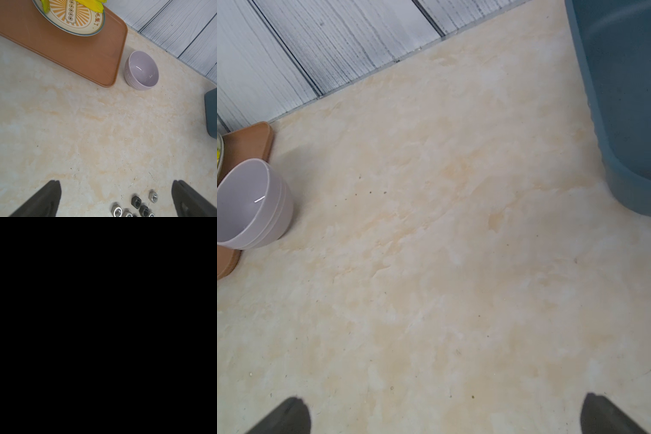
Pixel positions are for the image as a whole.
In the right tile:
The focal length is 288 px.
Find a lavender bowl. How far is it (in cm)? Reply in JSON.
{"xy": [246, 204], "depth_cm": 41.5}
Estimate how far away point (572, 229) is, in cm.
25.3
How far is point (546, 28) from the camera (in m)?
0.339
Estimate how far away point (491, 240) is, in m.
0.279
